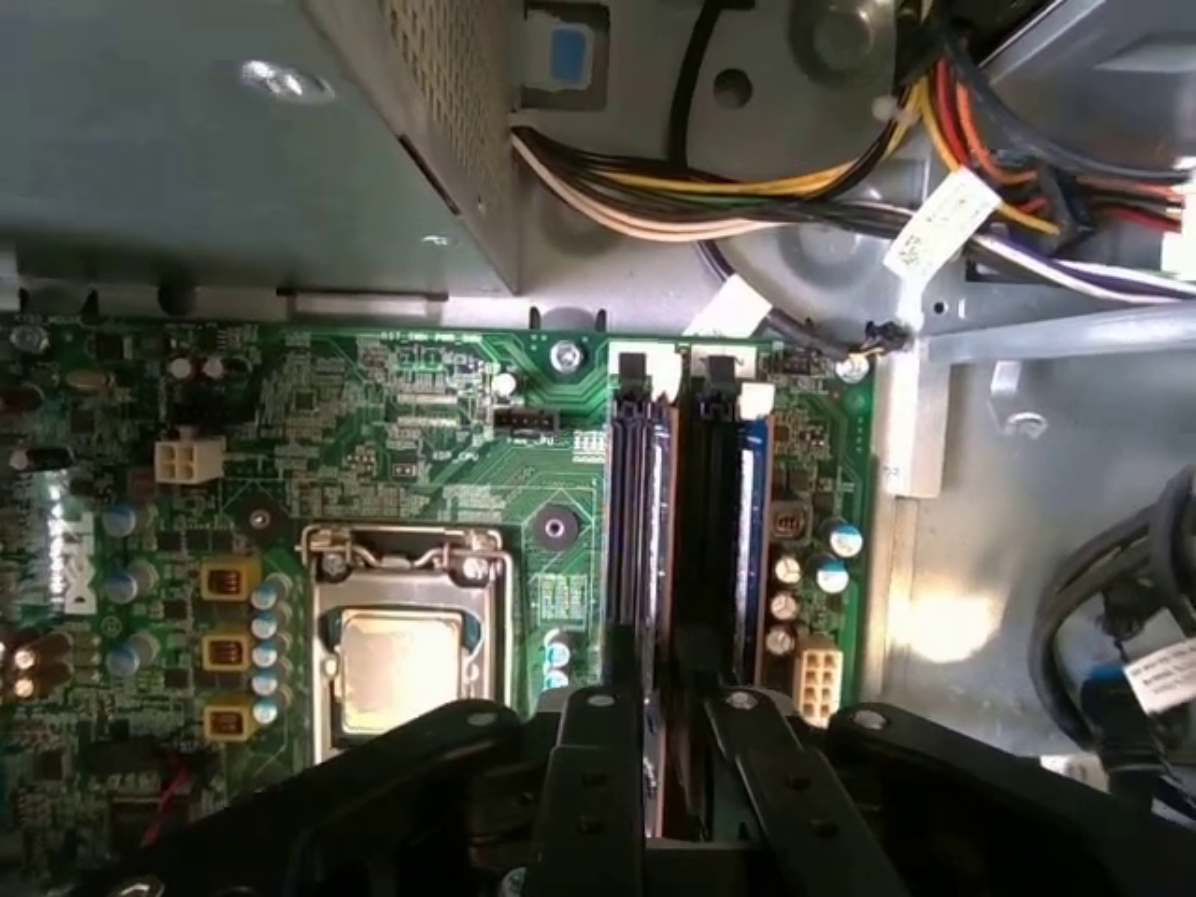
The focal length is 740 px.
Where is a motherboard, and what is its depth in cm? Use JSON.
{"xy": [288, 537], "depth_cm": 18.7}
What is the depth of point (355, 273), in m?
0.160
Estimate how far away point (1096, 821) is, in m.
0.080
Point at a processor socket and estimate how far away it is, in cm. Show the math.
Pixel: (413, 606)
Endpoints: (313, 643), (512, 631)
Apparent span = sqrt((512 - 313)^2 + (643 - 631)^2) = 199 px
True span ≈ 5.0 cm
Distance from the camera = focal length * true span / apparent span = 740 * 5.0 / 199 = 18.6 cm
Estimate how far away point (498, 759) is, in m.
0.104
